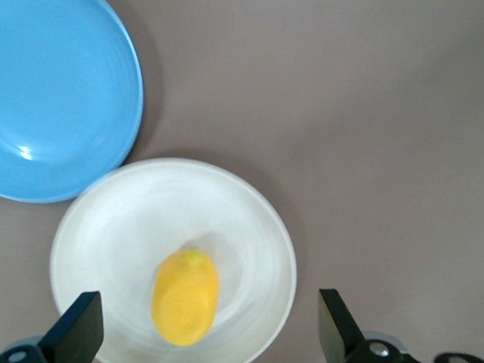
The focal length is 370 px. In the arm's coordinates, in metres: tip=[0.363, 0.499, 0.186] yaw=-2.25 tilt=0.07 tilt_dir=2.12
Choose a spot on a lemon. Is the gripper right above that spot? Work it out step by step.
Lemon: pixel (184, 296)
Where the gripper would land: (225, 193)
Gap right in the picture ≈ -0.033 m
Gap up in the picture ≈ -0.073 m
Picture right, in the arm's axes = (cos(yaw), sin(yaw)) = (cos(-2.25), sin(-2.25)) = (-0.628, -0.778)
Picture up, in the arm's axes = (-sin(yaw), cos(yaw)) = (0.778, -0.628)
Move = gap right * picture right + gap up * picture up = -0.033 * (-0.628, -0.778) + (-0.073) * (0.778, -0.628) = (-0.036, 0.072) m
New position = tip + move = (0.363, 0.499) + (-0.036, 0.072) = (0.327, 0.571) m
Distance to move = sqrt((-0.036)^2 + 0.072^2) = 0.080 m
Lined up (within 0.02 m)? 0.080 >= 0.02, so no
